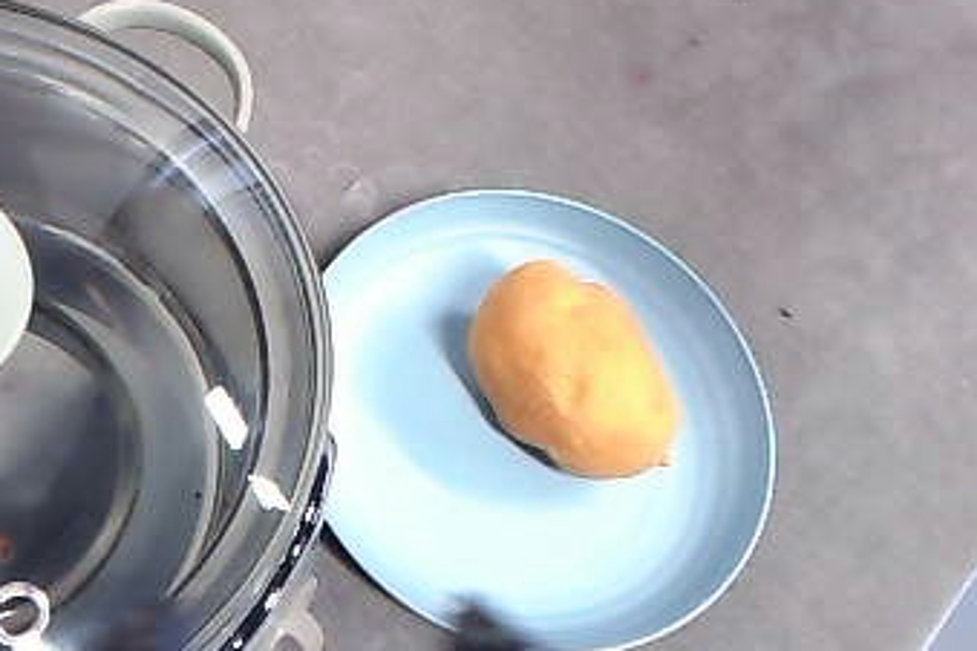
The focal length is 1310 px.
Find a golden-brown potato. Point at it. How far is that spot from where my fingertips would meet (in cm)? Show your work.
Where the fingertips would meet: pixel (314, 640), depth: about 13.3 cm
Golden-brown potato: pixel (572, 367), depth: about 49.9 cm
Forward = object depth - fingertip depth = 49.9 - 13.3 = 36.6 cm
Right of the fingertips: about 9.8 cm
Down from the fingertips: about -3.0 cm
Distance = sqrt(forward^2 + right^2 + down^2) = sqrt(36.6^2 + 9.8^2 + (-3.0)^2) = 38.0 cm
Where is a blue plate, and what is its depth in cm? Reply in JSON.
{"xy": [641, 548], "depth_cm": 52.5}
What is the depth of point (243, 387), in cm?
42.2
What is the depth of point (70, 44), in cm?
41.9
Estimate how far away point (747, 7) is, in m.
0.655
